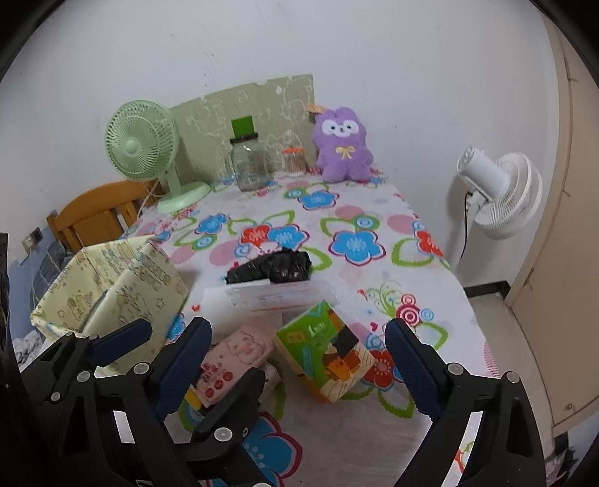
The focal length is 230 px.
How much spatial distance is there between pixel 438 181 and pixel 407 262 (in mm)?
552

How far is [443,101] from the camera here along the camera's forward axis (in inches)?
18.75

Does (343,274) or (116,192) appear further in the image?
(116,192)

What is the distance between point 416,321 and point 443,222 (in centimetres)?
70.4

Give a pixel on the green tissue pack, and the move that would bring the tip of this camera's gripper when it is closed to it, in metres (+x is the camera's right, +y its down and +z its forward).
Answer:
[325, 350], offset (0.021, 0.036, 0.038)

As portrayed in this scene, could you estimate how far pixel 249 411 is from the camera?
8.4 centimetres

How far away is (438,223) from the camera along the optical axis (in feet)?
2.436

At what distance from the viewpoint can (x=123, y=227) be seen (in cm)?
79.7

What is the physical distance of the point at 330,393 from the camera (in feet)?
0.491

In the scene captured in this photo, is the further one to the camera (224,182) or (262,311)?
(224,182)

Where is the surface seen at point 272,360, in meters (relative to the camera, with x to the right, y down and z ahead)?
(-0.024, 0.099, 0.204)

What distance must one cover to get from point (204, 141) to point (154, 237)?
0.518m

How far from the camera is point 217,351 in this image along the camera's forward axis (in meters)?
0.180

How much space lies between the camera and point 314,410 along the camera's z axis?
0.529 ft

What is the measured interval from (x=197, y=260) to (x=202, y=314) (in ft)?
0.508

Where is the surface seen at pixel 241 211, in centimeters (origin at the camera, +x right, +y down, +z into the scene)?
(-12.0, -9.8, 47.7)

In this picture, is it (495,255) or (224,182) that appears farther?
(495,255)

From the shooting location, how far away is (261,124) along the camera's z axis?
1.909 ft
